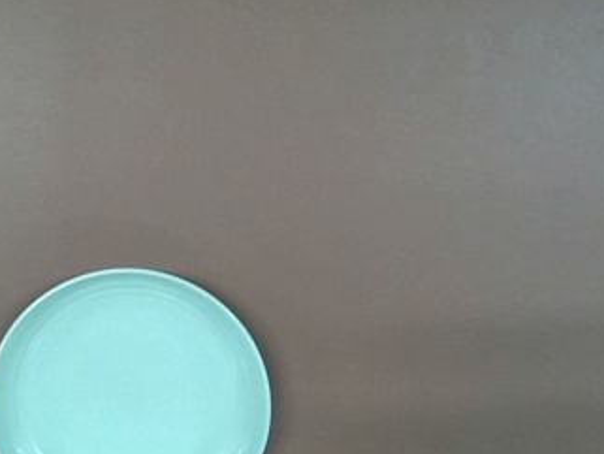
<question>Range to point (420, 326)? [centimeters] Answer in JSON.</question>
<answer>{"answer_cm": 54.0}</answer>
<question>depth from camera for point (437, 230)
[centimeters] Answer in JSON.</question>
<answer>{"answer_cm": 53.7}</answer>
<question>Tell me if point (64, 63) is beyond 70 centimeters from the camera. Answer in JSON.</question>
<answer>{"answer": false}</answer>
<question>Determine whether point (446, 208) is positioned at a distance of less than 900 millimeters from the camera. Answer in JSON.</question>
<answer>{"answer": true}</answer>
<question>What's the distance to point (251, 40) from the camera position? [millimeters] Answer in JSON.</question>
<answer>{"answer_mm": 511}</answer>
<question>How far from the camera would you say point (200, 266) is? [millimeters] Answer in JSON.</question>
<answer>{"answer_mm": 516}</answer>
